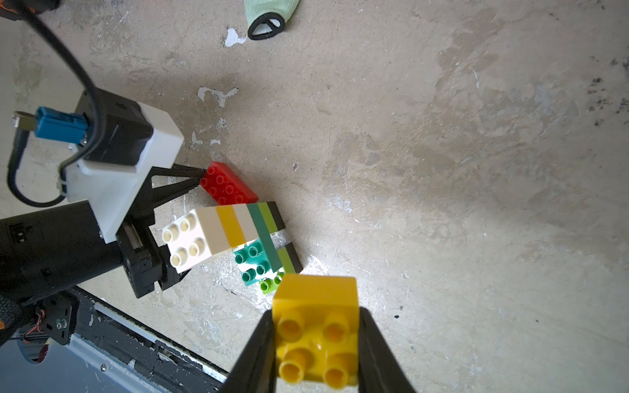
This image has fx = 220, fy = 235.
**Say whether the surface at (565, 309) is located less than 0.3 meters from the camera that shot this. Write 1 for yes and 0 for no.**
1

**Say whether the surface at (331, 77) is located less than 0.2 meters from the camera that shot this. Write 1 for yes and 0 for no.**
0

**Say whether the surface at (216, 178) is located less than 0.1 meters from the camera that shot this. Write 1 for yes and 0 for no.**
0

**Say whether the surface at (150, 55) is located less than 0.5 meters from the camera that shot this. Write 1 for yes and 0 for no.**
1

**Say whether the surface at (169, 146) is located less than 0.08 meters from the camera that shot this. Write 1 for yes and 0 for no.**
0

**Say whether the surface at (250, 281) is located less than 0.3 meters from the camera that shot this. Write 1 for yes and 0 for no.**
1

